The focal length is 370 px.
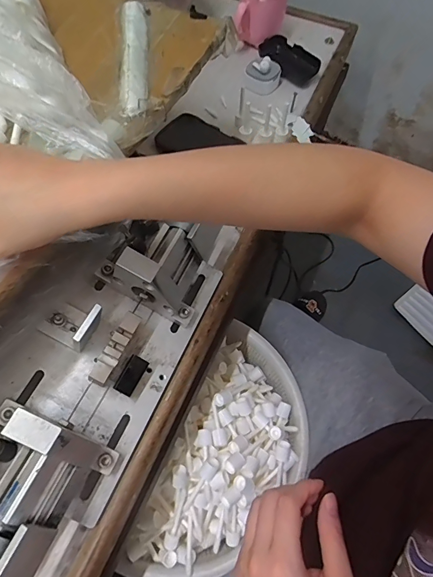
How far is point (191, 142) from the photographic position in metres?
0.55

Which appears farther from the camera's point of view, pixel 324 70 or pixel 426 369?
pixel 426 369

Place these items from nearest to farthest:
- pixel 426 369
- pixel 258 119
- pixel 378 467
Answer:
pixel 378 467, pixel 258 119, pixel 426 369

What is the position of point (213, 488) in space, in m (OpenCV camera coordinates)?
(-0.003, 0.247, 0.456)

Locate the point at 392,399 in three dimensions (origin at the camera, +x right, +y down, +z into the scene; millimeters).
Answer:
(231, 146, 485)

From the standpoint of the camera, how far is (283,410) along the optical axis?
1.765ft

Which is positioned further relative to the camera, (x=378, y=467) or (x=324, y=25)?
(x=324, y=25)

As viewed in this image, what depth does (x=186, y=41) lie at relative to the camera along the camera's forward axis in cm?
40.5

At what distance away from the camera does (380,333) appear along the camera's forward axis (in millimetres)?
1319

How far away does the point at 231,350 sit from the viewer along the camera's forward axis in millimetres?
586

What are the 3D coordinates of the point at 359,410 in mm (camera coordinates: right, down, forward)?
(189, 162, 490)

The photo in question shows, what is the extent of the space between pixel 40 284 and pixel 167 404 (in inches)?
6.79

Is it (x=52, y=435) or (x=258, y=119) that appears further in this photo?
(x=258, y=119)

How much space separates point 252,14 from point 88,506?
0.74 meters

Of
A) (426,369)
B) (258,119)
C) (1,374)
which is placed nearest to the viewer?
(1,374)

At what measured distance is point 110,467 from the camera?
324 millimetres

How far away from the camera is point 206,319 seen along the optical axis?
1.370 ft

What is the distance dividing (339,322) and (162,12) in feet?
3.77

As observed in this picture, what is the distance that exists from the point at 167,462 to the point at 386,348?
1104 millimetres

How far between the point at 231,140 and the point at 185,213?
1.139 feet

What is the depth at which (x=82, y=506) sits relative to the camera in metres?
0.32

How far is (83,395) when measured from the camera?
13.74 inches

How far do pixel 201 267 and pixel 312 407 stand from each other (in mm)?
268
